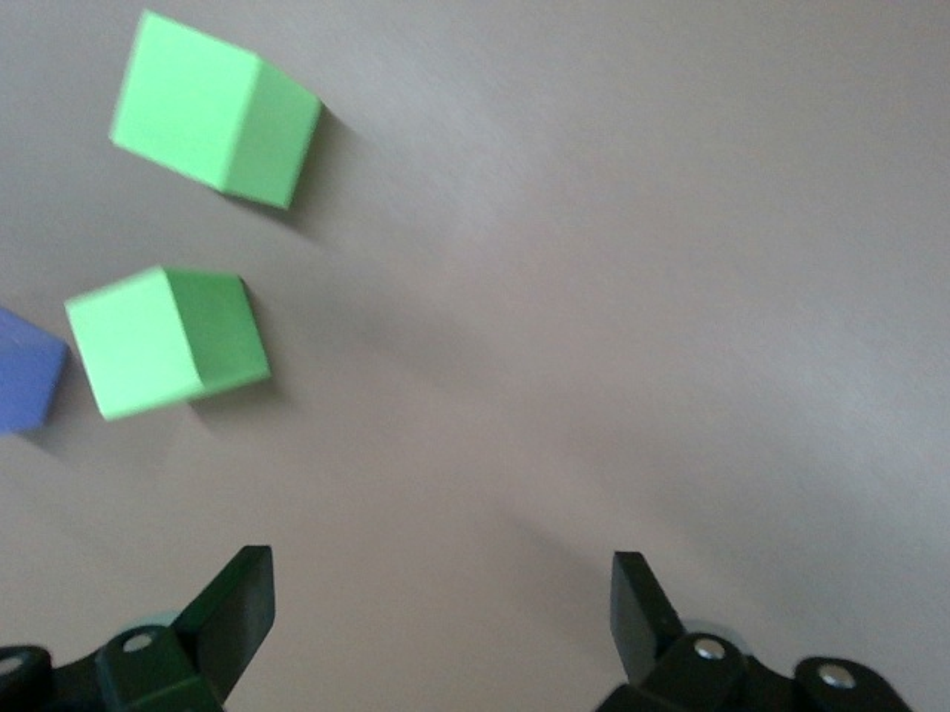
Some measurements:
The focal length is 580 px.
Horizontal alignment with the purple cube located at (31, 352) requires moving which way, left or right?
left
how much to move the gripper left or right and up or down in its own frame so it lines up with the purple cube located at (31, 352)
0.256 metres left, then 0.053 metres up
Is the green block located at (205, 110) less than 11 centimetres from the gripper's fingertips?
no
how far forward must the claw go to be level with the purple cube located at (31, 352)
around 0.179 metres
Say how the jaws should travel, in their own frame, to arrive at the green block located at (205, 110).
0.112 metres left, then 0.166 metres up, then 0.105 metres forward
